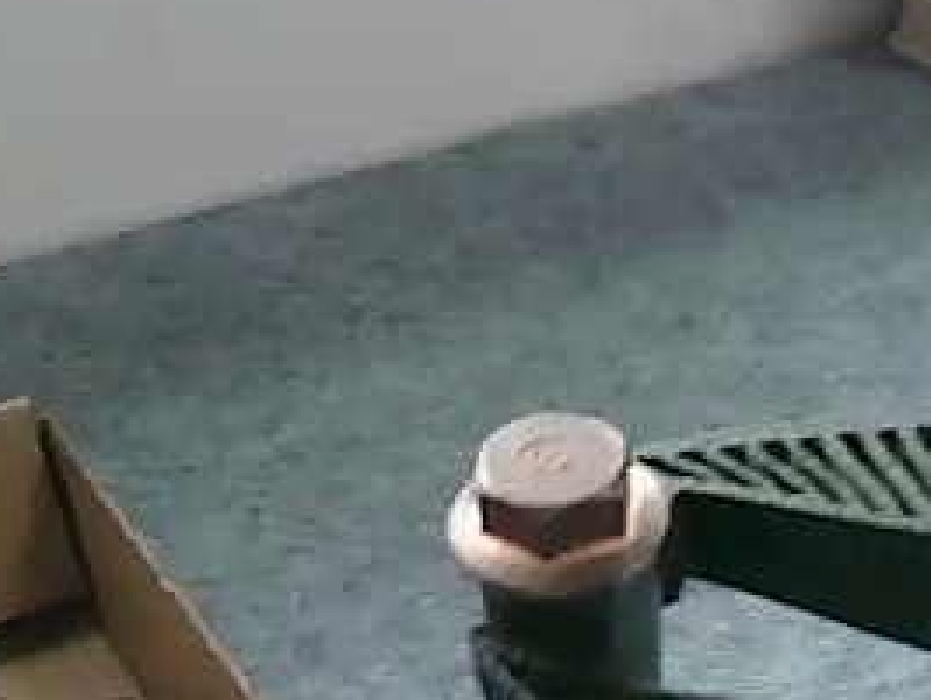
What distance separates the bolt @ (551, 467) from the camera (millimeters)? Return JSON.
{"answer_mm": 147}
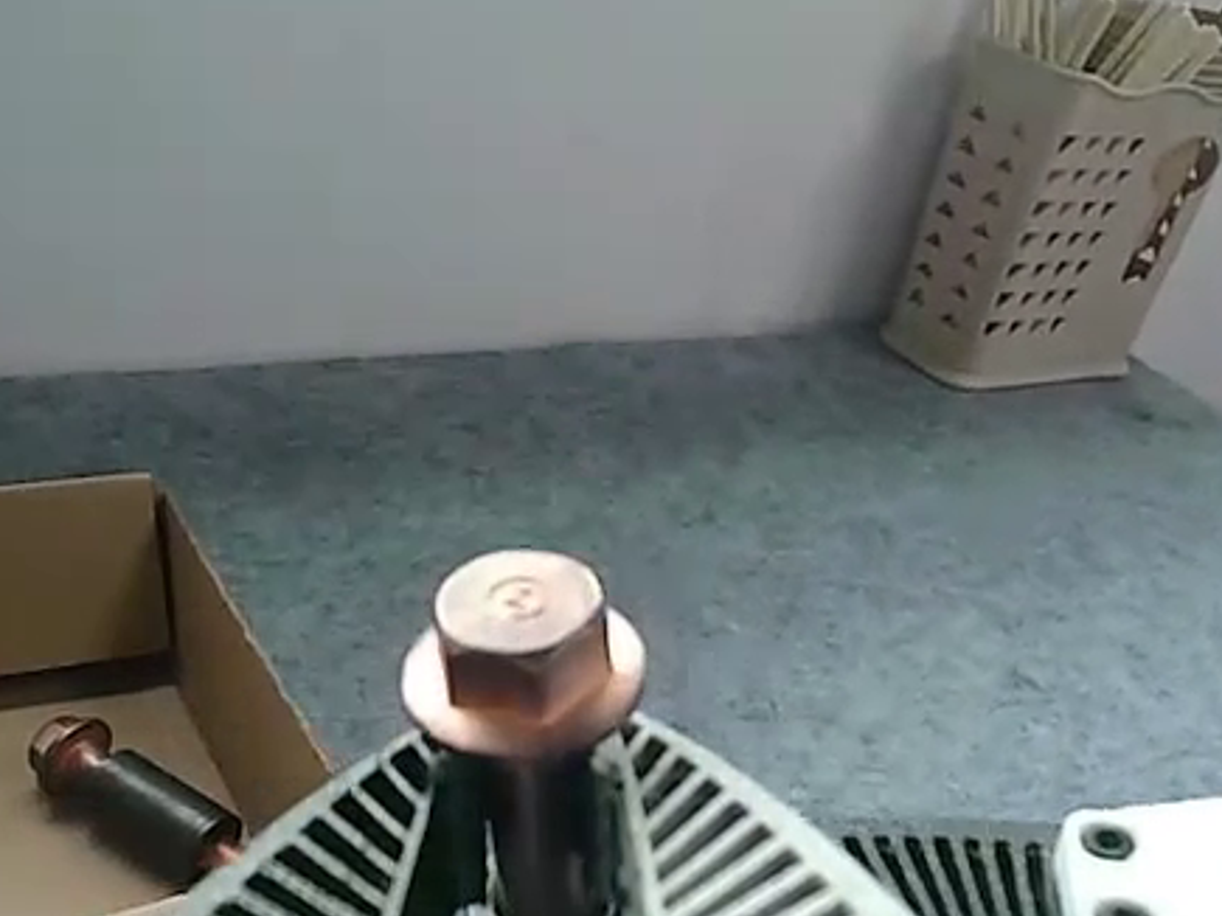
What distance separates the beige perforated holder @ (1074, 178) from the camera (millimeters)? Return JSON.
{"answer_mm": 579}
